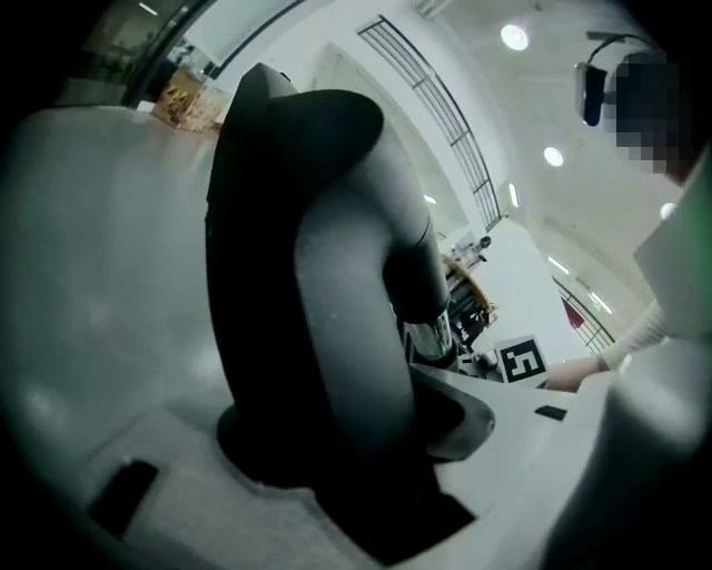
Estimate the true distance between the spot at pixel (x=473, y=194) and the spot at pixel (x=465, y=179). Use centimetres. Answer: Estimated: 63.4 cm.
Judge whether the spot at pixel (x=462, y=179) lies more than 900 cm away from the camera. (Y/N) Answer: N
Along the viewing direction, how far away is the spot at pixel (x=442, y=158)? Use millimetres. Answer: Depth: 3075 mm.
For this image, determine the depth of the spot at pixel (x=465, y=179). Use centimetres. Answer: Roughly 350.0 cm.
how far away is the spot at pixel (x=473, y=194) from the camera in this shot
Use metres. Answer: Maybe 3.875 m.
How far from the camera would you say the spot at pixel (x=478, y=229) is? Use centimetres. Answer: 458.8 cm or so.
